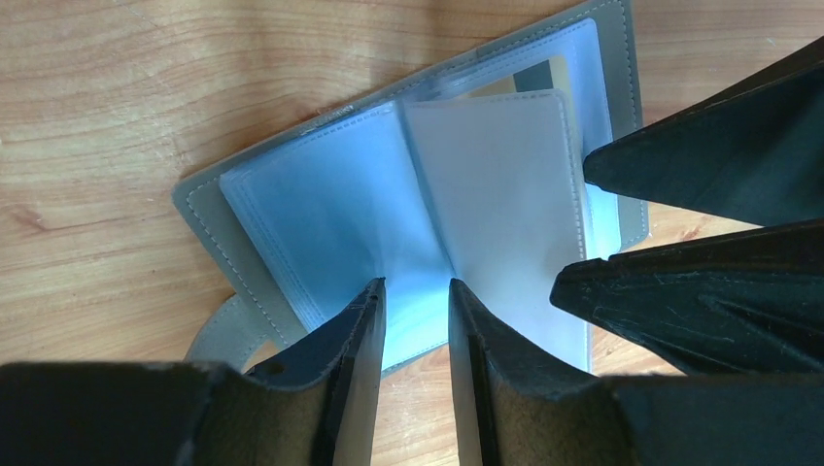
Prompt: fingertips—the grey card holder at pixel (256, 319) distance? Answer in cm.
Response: Estimated at 5.5 cm.

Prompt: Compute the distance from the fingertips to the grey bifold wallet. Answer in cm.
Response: The fingertips are 3.4 cm from the grey bifold wallet.

